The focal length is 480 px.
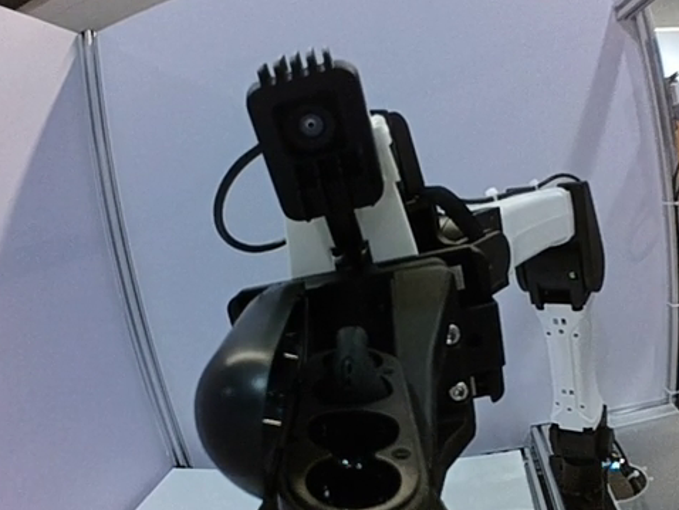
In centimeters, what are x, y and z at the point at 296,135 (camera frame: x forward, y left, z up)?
(15.0, 1.4, 3.8)

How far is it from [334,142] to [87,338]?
795 millimetres

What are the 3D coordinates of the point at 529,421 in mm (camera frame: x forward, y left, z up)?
(820, -352, -310)

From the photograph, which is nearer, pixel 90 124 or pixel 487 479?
pixel 487 479

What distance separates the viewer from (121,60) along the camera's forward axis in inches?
33.67

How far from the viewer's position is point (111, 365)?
830 millimetres

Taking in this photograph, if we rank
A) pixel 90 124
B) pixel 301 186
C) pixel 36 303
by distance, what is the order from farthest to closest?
pixel 90 124 → pixel 36 303 → pixel 301 186

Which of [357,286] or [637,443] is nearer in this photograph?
[357,286]

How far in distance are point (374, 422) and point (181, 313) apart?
893mm

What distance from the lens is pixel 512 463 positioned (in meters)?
0.73

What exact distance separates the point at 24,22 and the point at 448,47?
0.75m

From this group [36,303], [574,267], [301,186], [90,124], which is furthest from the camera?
[90,124]

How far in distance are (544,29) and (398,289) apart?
2.450 ft

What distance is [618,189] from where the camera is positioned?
0.72 m

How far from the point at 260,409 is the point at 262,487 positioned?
13mm

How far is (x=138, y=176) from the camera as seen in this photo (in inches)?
34.87

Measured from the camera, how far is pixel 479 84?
29.20 inches

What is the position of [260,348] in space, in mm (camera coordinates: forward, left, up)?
(89, 15, -18)

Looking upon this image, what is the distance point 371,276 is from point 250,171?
0.71m

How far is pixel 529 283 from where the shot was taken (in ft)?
1.66

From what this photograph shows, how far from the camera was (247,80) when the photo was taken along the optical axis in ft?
2.67

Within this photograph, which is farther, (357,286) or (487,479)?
(487,479)

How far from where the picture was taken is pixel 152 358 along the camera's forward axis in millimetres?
940
